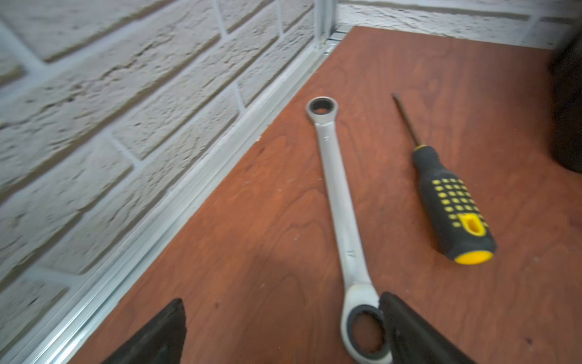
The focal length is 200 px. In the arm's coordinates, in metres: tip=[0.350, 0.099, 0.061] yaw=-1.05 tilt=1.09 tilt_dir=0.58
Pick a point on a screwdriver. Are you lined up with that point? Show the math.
Screwdriver: at (453, 204)
Going straight down, the gripper lands at: (296, 311)
Offset right in the picture: about 0.109 m
Offset up in the picture: about 0.055 m
Picture right, in the arm's axes = (cos(yaw), sin(yaw)) = (cos(-1.05), sin(-1.05)) = (0.498, -0.867)
Picture up, in the arm's axes = (-sin(yaw), cos(yaw)) = (0.867, 0.498)
Move = offset right * picture right + offset up * picture up = 0.109 * (0.498, -0.867) + 0.055 * (0.867, 0.498) = (0.102, -0.067) m
Goal = tip + move = (0.350, 0.099) + (0.102, -0.067) = (0.452, 0.032) m
Length of the move = sqrt(0.102^2 + (-0.067)^2) = 0.122 m
Lined up (within 0.02 m)? 0.122 >= 0.02, so no
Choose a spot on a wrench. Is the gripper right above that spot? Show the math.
Wrench: at (338, 195)
Going straight down, the gripper lands at: (296, 311)
Offset right in the picture: about 0.038 m
Offset up in the picture: about 0.078 m
Picture right, in the arm's axes = (cos(yaw), sin(yaw)) = (cos(-1.05), sin(-1.05)) = (0.498, -0.867)
Picture up, in the arm's axes = (-sin(yaw), cos(yaw)) = (0.867, 0.498)
Move = offset right * picture right + offset up * picture up = 0.038 * (0.498, -0.867) + 0.078 * (0.867, 0.498) = (0.087, 0.006) m
Goal = tip + move = (0.350, 0.099) + (0.087, 0.006) = (0.437, 0.105) m
Length of the move = sqrt(0.087^2 + 0.006^2) = 0.087 m
Lined up (within 0.02 m)? 0.087 >= 0.02, so no
